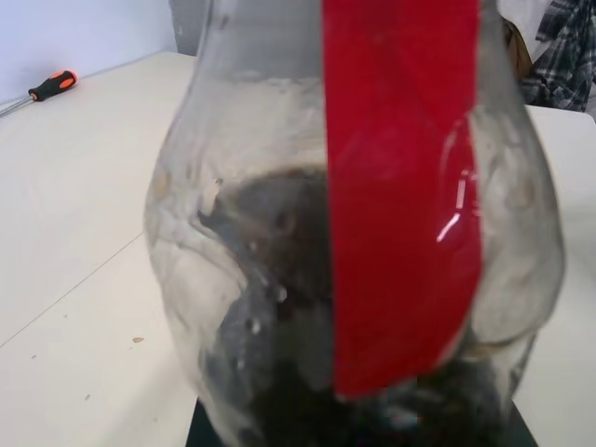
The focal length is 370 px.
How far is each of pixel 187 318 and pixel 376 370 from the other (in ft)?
0.234

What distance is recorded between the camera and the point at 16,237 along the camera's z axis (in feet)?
0.975

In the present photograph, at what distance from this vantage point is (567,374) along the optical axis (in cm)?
21.1

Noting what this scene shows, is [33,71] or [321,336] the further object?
[33,71]

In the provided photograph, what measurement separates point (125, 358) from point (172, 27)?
0.739 meters

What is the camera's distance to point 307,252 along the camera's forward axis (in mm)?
108

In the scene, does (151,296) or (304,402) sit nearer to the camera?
(304,402)

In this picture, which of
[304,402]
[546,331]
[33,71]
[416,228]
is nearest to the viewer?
[304,402]

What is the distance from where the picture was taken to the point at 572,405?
197mm

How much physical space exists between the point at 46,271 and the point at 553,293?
0.319m

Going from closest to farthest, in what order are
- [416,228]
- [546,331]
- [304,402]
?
[304,402]
[416,228]
[546,331]

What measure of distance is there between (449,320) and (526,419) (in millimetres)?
135

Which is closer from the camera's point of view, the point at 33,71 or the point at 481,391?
the point at 481,391

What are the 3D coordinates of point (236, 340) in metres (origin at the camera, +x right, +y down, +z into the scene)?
(-0.016, 0.029, 0.090)

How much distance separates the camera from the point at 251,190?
0.130 metres

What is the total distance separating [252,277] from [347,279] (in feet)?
0.089

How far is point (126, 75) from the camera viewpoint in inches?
25.00

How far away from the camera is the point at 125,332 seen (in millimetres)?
230

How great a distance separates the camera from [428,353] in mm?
98

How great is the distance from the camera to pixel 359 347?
89mm

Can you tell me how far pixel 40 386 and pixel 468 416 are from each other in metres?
0.225

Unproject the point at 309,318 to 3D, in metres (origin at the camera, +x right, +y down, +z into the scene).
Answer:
(0.003, 0.024, 0.092)

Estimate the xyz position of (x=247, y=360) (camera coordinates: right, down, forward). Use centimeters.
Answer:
(-1.2, 3.2, 8.5)
